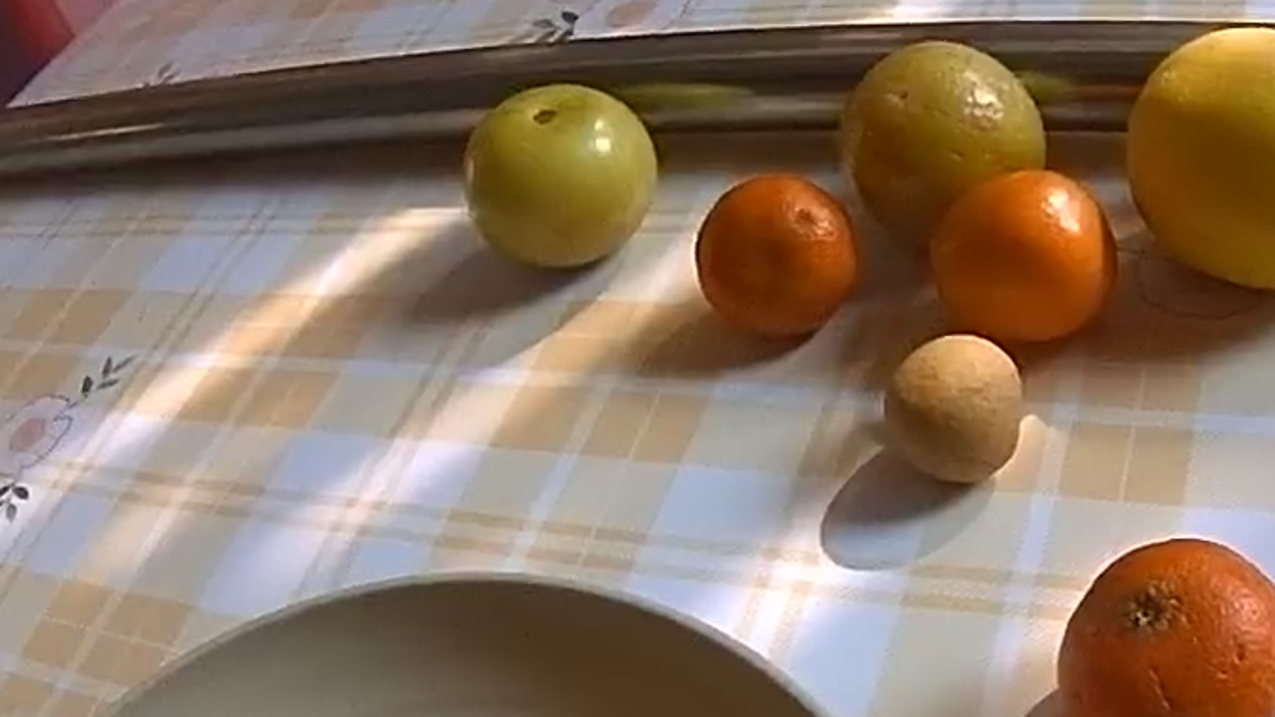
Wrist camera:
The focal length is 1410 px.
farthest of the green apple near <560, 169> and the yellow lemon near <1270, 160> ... the green apple
